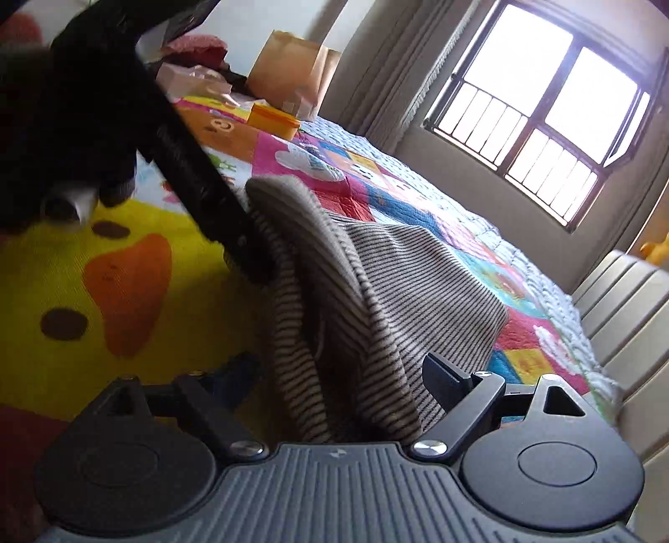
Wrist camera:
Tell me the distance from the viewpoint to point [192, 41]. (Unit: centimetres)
around 90.3 centimetres
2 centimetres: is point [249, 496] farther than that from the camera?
yes
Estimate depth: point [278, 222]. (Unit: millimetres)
around 145 millimetres
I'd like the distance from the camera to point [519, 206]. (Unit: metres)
around 1.916 metres
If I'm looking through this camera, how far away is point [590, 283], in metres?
around 0.978 metres
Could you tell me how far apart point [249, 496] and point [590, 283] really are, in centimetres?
around 141.3 centimetres
